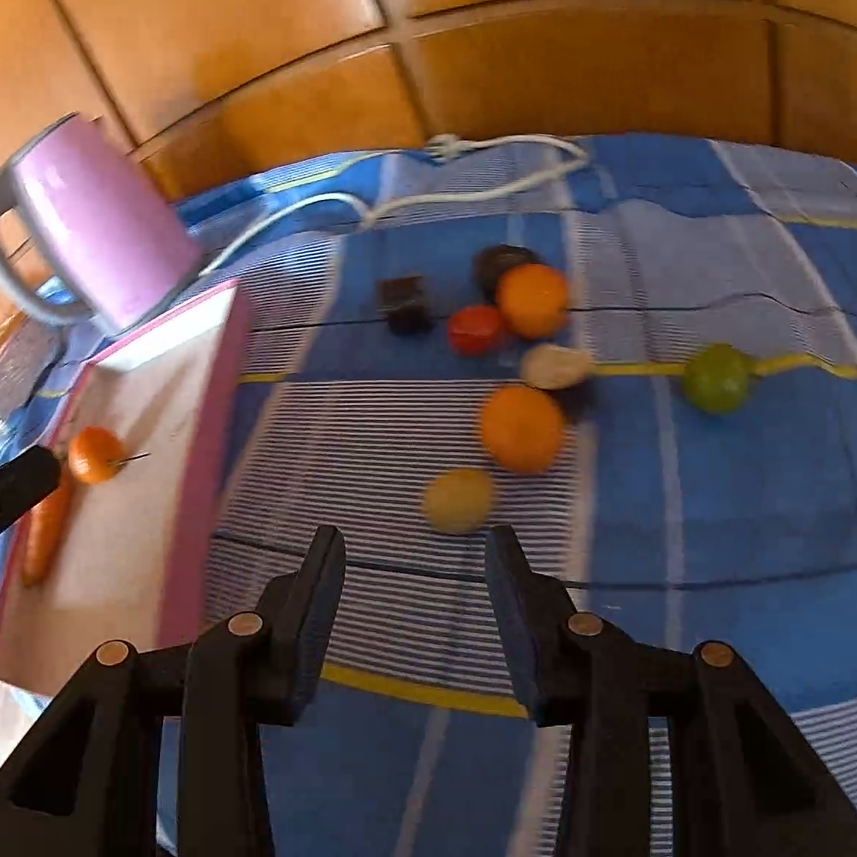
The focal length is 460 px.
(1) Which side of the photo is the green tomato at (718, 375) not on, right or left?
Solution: left
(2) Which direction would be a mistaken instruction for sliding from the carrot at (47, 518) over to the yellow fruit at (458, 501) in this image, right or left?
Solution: left
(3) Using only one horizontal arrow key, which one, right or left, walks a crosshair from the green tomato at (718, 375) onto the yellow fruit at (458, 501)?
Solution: left
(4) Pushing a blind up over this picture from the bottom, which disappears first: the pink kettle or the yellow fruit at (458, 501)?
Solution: the yellow fruit
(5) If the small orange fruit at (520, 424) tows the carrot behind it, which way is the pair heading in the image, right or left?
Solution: right
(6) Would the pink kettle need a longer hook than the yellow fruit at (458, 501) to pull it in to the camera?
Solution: yes
